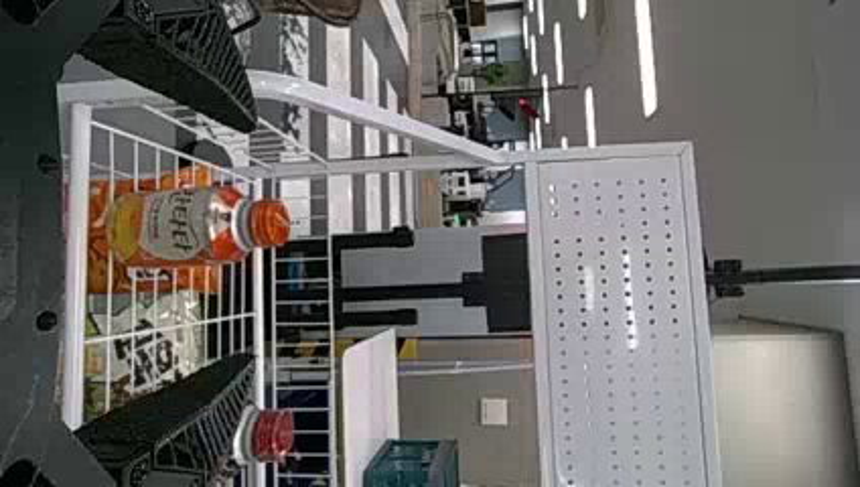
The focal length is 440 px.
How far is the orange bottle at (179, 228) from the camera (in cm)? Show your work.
Physical size ≈ 13.5 cm
Edge pixels: (108, 234), (289, 219)
Size in the image = √((289 - 108)² + (234 - 219)²) = 182 px
Distance = focal length × physical size / size in the image = 440 × 13.5 / 182 = 32.6 cm
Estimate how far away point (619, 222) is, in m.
0.503
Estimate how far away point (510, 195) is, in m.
7.475
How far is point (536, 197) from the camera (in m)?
0.518
